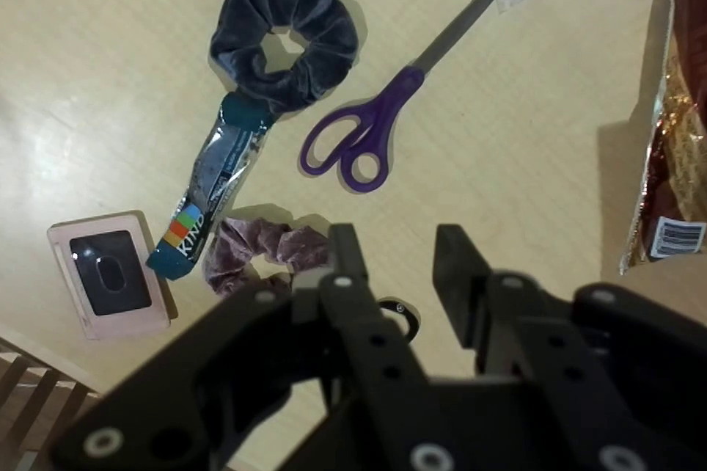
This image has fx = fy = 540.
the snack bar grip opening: 3.7 centimeters.
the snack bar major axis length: 15.7 centimeters.
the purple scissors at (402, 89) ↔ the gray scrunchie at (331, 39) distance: 6.4 centimeters.
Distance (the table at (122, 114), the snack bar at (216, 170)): 8.4 centimeters.
